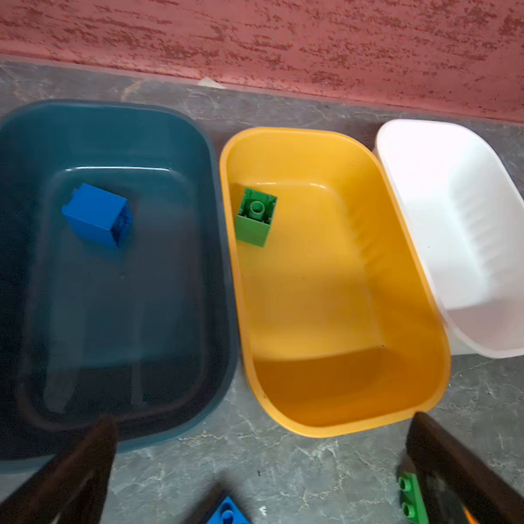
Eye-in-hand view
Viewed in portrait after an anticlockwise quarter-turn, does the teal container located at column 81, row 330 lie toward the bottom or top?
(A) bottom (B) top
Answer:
A
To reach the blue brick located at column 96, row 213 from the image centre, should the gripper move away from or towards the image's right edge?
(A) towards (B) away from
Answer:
B
